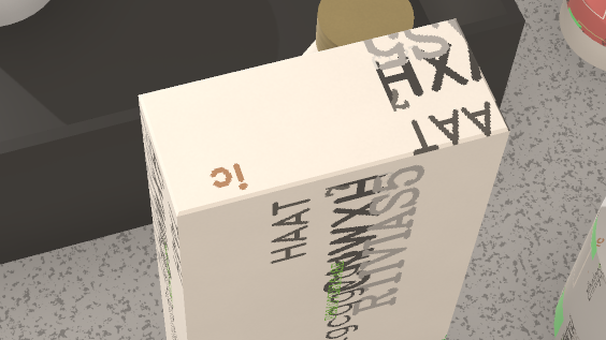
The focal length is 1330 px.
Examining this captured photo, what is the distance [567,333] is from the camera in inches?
19.18

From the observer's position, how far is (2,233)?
19.70 inches

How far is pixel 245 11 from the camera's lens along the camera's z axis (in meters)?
0.586

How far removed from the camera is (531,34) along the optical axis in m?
0.589

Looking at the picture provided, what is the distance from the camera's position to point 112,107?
1.826ft

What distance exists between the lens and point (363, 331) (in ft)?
1.385

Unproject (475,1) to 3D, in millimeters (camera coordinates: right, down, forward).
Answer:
(68, -66, 527)

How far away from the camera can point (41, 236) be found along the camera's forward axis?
1.678ft

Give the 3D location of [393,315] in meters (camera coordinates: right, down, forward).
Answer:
(0.029, 0.046, 0.419)

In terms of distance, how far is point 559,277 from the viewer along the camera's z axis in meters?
0.526

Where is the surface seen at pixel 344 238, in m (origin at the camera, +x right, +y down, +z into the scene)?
(0.011, 0.019, 0.363)

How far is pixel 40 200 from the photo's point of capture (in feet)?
1.607
